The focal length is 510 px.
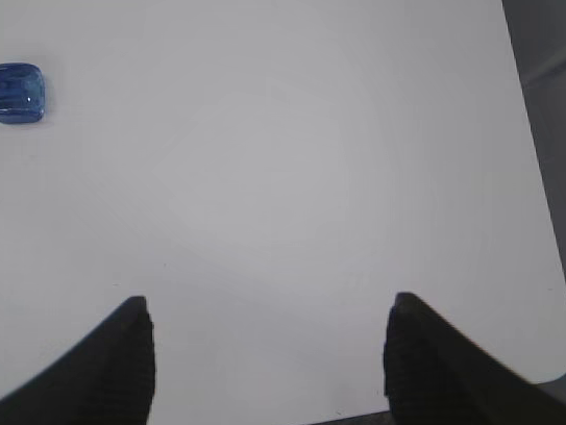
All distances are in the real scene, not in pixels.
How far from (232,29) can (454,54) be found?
0.571ft

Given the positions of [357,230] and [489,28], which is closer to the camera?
[357,230]

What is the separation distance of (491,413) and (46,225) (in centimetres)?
31.2

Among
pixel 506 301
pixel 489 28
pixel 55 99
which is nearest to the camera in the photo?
pixel 55 99

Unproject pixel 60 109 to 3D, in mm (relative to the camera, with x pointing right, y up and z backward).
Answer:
(-149, 69, -341)

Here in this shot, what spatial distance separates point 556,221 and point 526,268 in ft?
0.919

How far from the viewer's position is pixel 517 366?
369 millimetres

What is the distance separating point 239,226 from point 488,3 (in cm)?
27.4

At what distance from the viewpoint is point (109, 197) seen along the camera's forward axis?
337mm

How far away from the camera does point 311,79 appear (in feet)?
1.237

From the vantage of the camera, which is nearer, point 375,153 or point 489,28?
point 375,153

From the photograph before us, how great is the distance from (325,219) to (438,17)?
0.190 meters

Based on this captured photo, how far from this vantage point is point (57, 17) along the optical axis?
0.352 meters

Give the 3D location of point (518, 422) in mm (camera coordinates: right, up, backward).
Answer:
(32, -28, -71)

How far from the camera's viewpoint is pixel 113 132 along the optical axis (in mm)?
345

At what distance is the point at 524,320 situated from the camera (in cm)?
37.6

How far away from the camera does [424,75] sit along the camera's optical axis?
0.395 meters

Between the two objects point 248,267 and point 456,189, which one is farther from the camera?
point 456,189

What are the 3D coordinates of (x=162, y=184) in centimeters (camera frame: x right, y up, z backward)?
(-8.2, 1.9, -34.4)

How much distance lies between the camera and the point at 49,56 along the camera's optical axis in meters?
0.346

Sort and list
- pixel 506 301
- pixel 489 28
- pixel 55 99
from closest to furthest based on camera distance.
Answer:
pixel 55 99
pixel 506 301
pixel 489 28

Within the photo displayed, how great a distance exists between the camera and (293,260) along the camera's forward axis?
1.153ft

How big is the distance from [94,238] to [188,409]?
4.90 inches
